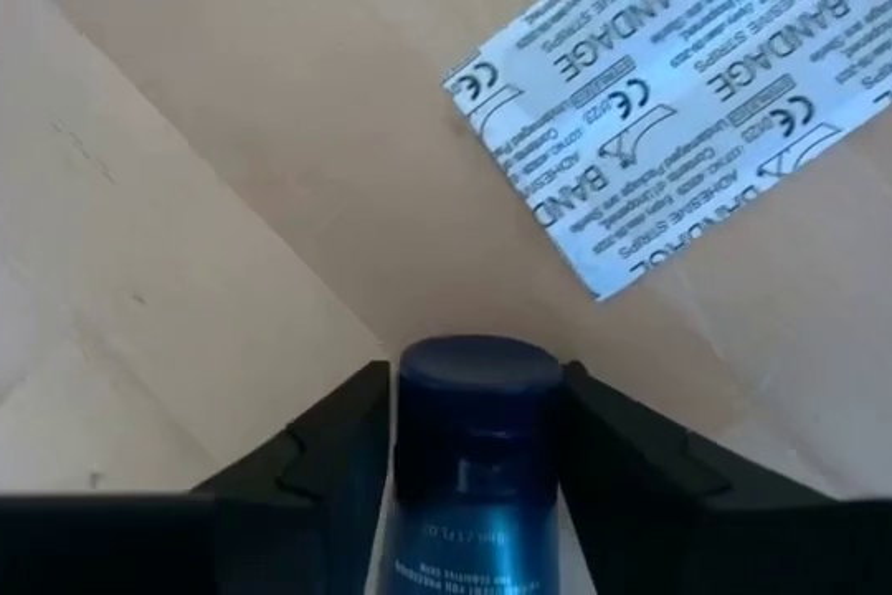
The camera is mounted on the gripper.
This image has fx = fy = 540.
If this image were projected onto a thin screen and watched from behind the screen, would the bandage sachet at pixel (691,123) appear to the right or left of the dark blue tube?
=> Left
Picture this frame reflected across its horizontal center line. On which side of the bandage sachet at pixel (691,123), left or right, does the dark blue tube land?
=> Left
